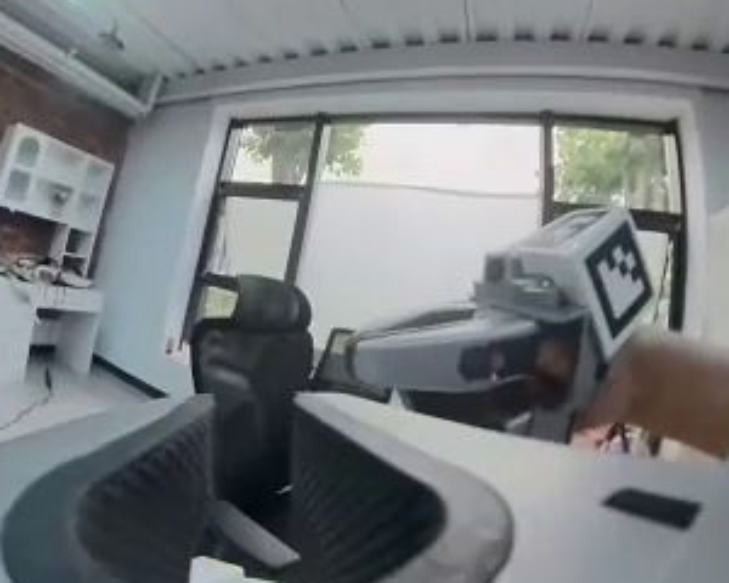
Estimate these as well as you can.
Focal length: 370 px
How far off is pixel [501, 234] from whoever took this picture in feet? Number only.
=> 8.5
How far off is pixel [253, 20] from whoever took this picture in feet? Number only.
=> 6.7
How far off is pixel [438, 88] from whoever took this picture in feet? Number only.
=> 7.7
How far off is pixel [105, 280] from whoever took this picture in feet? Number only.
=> 9.6
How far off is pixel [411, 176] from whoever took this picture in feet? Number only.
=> 9.0
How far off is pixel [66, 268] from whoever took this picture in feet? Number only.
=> 7.8
